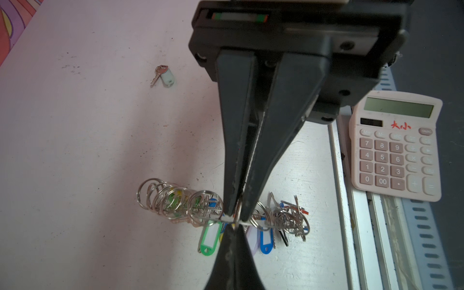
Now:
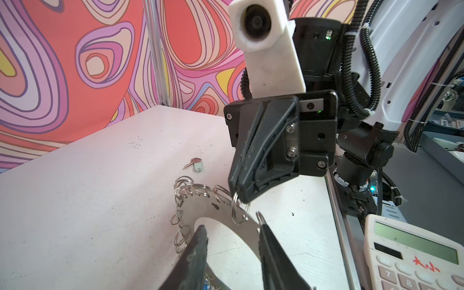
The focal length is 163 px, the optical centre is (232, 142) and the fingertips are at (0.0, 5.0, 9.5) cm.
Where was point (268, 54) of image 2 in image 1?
out of view
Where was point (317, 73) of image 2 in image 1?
out of view
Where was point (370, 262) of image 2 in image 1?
[353, 136]
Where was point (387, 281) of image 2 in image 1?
[364, 148]
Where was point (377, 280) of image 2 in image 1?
[356, 150]
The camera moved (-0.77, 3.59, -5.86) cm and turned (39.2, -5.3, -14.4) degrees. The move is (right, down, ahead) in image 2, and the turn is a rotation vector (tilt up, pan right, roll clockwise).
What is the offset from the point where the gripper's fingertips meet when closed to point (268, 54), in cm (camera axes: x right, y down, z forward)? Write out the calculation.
Same point in image 1: out of view, so can't triangulate
Depth ≈ 13.6 cm
Right of the camera ≈ 3.0 cm
Down from the camera ≈ -6.9 cm
Offset = (right, down, depth) − fingertips = (3.0, -6.9, 13.6) − (0.0, 5.0, 9.5) = (3.0, -11.9, 4.1) cm
Between the fingers? no
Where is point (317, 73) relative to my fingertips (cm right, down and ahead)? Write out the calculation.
Same point in image 1: out of view, so can't triangulate
Depth ≈ 19.8 cm
Right of the camera ≈ 10.3 cm
Down from the camera ≈ -7.9 cm
Offset = (right, down, depth) − fingertips = (10.3, -7.9, 19.8) − (0.0, 5.0, 9.5) = (10.3, -12.9, 10.3) cm
Between the fingers? no
